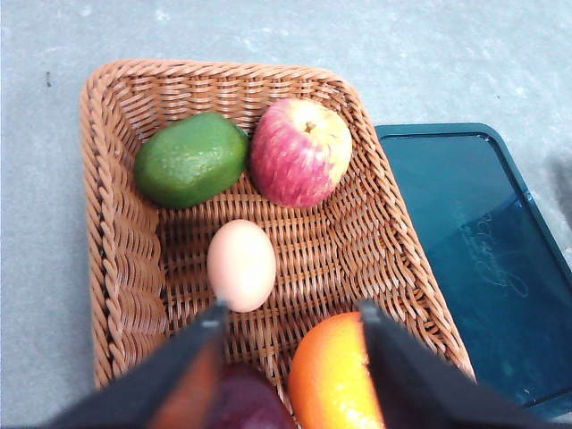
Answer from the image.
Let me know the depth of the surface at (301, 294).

approximately 28.7 centimeters

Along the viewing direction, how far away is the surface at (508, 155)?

approximately 42.4 centimeters

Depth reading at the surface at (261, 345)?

approximately 26.3 centimeters

